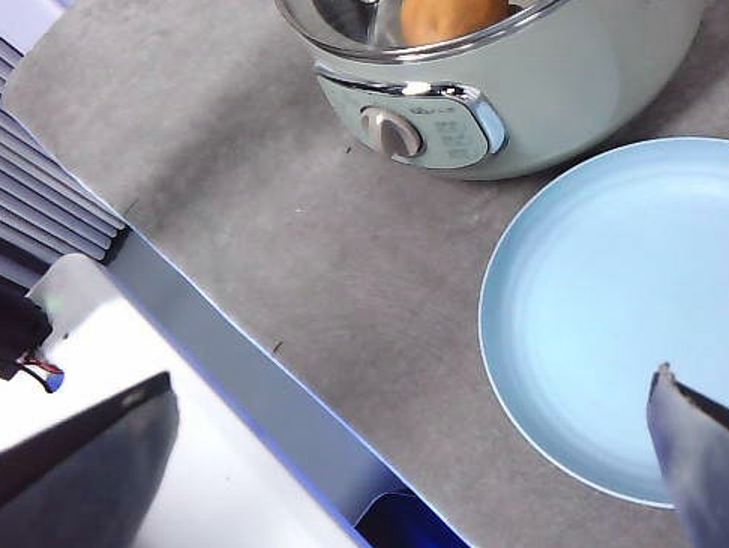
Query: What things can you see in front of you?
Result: A cooker with an orange-brown item inside, a blue plate and a grey tabletop.
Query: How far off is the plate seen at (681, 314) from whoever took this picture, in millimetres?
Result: 353
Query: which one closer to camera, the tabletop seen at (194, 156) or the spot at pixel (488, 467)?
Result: spot at pixel (488, 467)
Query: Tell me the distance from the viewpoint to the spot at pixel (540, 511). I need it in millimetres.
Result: 350
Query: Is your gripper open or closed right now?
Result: It's open.
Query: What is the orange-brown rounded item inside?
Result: The pale green cooker.
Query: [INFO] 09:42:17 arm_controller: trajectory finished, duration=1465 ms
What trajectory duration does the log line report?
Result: The log line reports a trajectory duration of 1465 ms.
